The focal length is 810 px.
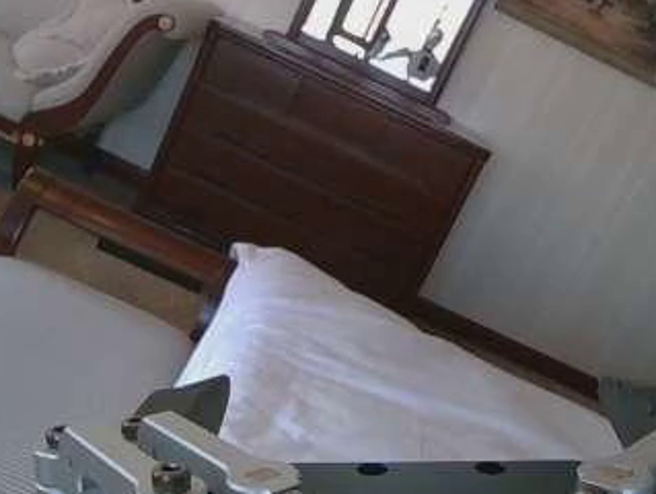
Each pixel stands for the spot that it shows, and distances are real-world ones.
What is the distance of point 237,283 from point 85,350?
1.063 ft

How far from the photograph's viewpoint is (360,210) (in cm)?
317.0

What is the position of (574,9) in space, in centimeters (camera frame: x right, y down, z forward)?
(104.9, -101.0, 334.3)

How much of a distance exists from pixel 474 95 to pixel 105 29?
1542 mm

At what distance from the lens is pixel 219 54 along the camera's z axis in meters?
3.049

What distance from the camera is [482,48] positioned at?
342.7 cm

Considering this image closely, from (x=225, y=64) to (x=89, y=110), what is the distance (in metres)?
0.528

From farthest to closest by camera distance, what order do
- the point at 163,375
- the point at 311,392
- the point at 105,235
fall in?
1. the point at 105,235
2. the point at 163,375
3. the point at 311,392

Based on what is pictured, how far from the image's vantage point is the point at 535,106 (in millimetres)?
3475

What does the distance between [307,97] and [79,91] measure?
32.26 inches

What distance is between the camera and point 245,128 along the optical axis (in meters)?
3.116

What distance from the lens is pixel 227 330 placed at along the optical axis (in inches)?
56.09

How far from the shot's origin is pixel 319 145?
311.3cm

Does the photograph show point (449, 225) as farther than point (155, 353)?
Yes

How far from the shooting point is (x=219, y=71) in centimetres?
306.6

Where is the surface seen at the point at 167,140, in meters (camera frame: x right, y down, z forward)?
(-0.616, -0.412, 3.153)

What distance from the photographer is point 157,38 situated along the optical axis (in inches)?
115.07

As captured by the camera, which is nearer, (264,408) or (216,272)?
(264,408)

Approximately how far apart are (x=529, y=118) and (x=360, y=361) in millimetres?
2365

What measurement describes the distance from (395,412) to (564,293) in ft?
8.523

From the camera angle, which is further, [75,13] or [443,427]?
[75,13]

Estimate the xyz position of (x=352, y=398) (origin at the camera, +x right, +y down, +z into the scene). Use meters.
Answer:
(0.040, 0.234, 1.276)

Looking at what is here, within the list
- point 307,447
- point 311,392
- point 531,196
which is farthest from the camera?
point 531,196
